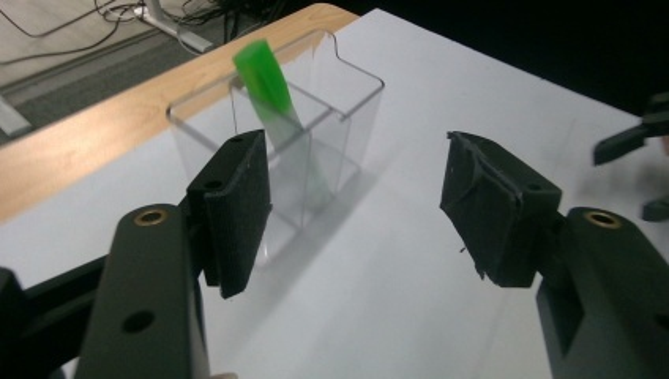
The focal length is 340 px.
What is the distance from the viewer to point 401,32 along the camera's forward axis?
47.5 centimetres

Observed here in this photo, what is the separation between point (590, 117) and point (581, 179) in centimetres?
12.1

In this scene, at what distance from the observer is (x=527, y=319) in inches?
8.88

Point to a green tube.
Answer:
(265, 78)

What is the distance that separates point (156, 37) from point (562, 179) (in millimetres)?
1911

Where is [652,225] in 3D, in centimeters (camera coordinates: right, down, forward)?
(27.6, 3.1, 29.5)

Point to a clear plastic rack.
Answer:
(347, 119)

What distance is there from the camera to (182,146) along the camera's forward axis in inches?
7.18

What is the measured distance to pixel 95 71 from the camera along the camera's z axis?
1.450m

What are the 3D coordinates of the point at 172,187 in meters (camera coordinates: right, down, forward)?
(-0.126, -0.002, 0.266)

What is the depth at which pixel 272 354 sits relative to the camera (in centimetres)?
19.8

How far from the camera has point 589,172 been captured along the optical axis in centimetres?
33.1

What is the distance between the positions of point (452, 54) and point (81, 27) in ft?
6.374

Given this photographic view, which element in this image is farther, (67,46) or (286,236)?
(67,46)

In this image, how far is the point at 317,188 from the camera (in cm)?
23.7

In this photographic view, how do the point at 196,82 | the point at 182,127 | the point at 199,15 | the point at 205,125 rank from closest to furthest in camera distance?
the point at 182,127 < the point at 205,125 < the point at 196,82 < the point at 199,15

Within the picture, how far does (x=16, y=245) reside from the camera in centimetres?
22.3

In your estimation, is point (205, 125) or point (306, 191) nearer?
point (205, 125)

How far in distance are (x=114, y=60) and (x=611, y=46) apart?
1.788 meters
